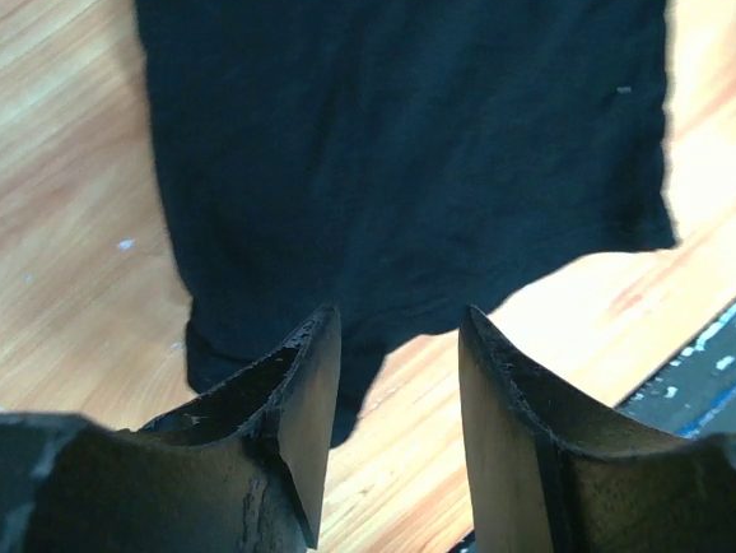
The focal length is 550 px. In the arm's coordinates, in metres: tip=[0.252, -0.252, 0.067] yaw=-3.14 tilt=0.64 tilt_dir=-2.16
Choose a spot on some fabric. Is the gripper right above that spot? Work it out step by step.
Fabric: at (408, 88)
Where the gripper would land: (347, 255)
Offset right in the picture ≈ 0.022 m
Offset up in the picture ≈ 0.055 m
Picture right, in the arm's axes = (cos(yaw), sin(yaw)) = (cos(-3.14), sin(-3.14)) = (-1.000, -0.002)
Picture up, in the arm's axes = (-sin(yaw), cos(yaw)) = (0.002, -1.000)
Move = offset right * picture right + offset up * picture up = 0.022 * (-1.000, -0.002) + 0.055 * (0.002, -1.000) = (-0.022, -0.055) m
New position = tip + move = (0.252, -0.252) + (-0.022, -0.055) = (0.230, -0.307) m
Length of the move = sqrt((-0.022)^2 + (-0.055)^2) = 0.059 m
Lined up (within 0.02 m)? 0.059 >= 0.02, so no
